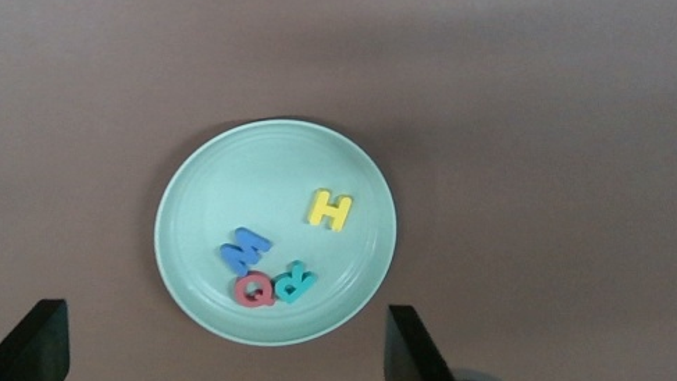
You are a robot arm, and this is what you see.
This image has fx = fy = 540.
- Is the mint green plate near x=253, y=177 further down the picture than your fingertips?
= no
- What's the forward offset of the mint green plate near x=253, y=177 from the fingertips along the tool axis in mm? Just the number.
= 291
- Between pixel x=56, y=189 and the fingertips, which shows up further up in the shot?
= pixel x=56, y=189
